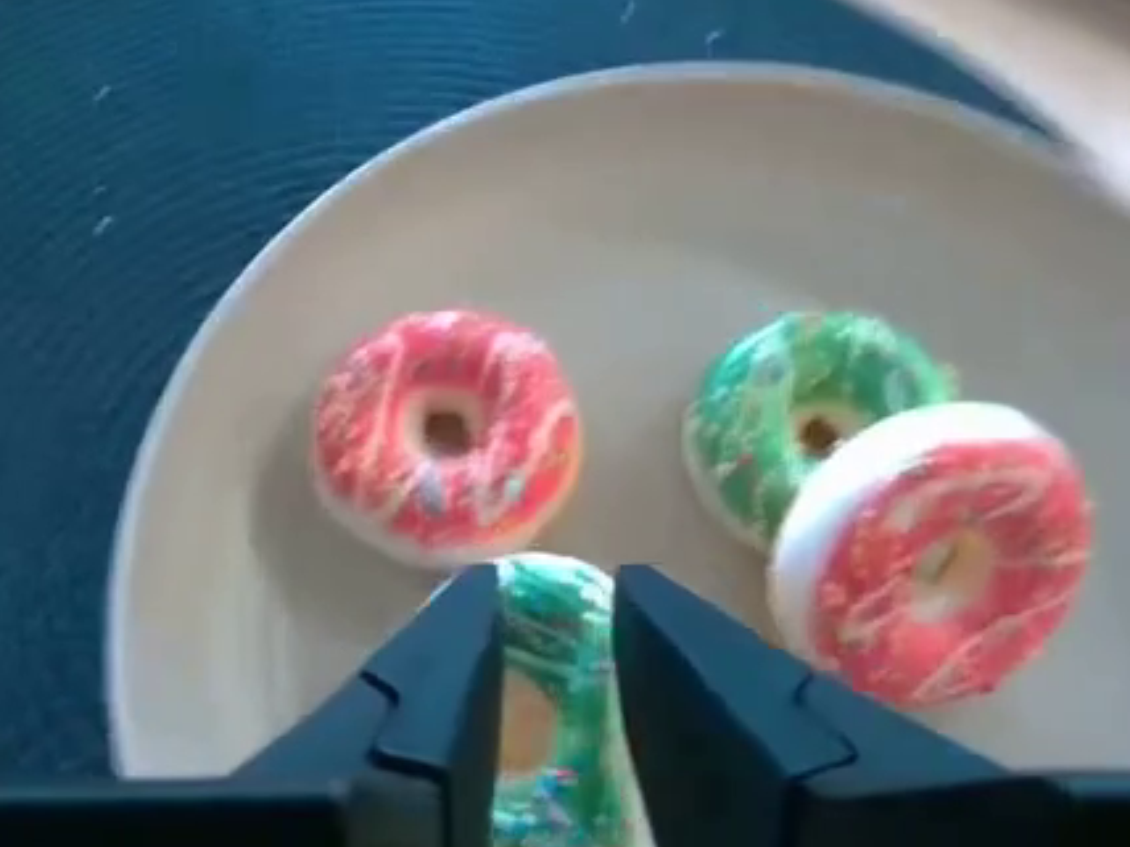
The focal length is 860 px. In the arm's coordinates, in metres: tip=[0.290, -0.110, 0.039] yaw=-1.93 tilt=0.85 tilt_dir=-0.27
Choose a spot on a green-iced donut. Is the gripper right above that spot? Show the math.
Green-iced donut: pixel (563, 740)
Going straight down, the gripper lands at: (570, 614)
Error right in the image ≈ -0.002 m
Error up in the image ≈ -0.016 m
Image right, in the arm's axes = (cos(yaw), sin(yaw)) = (cos(-1.93), sin(-1.93)) = (-0.352, -0.936)
Image up, in the arm's axes = (-sin(yaw), cos(yaw)) = (0.936, -0.352)
Move = error right × image right + error up × image up = -0.002 × (-0.352, -0.936) + (-0.016) × (0.936, -0.352) = (-0.014, 0.008) m
Target = tip + move = (0.290, -0.110) + (-0.014, 0.008) = (0.276, -0.102) m
Length of the move = √((-0.014)² + 0.008²) = 0.016 m
Lined up (within 0.02 m)? 0.016 < 0.02, so yes
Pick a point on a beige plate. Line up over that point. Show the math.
Beige plate: pixel (687, 212)
Going straight down, the gripper lands at: (570, 614)
Error right in the image ≈ 0.029 m
Error up in the image ≈ 0.096 m
Image right, in the arm's axes = (cos(yaw), sin(yaw)) = (cos(-1.93), sin(-1.93)) = (-0.352, -0.936)
Image up, in the arm's axes = (-sin(yaw), cos(yaw)) = (0.936, -0.352)
Move = error right × image right + error up × image up = 0.029 × (-0.352, -0.936) + 0.096 × (0.936, -0.352) = (0.080, -0.061) m
Target = tip + move = (0.290, -0.110) + (0.080, -0.061) = (0.370, -0.171) m
Length of the move = √(0.080² + (-0.061)²) = 0.101 m
Lined up before the move (within 0.02 m)? 0.101 ≥ 0.02, so no
